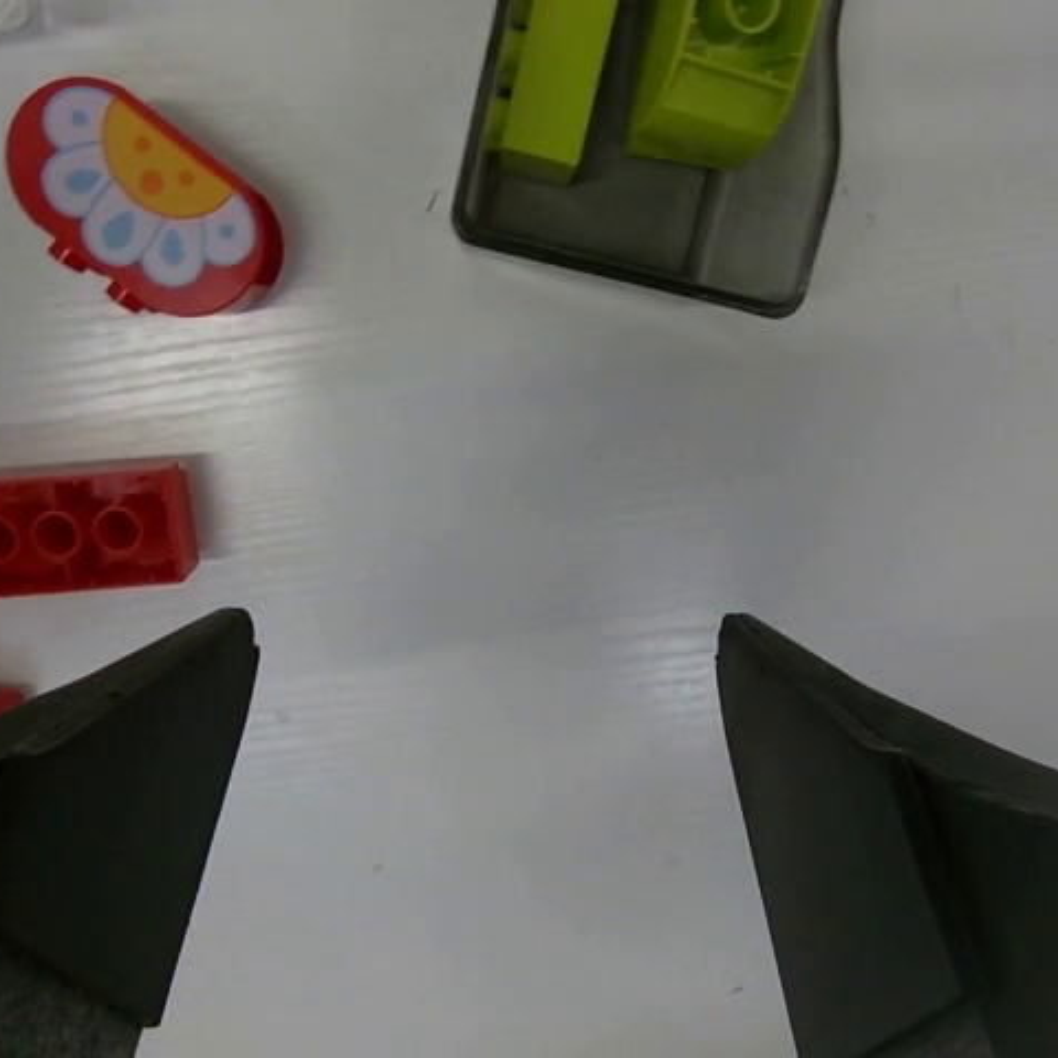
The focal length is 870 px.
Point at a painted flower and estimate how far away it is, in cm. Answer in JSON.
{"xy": [155, 208], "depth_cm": 20.3}
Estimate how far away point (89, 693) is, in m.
0.103
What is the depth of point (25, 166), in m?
0.198
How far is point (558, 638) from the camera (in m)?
0.274
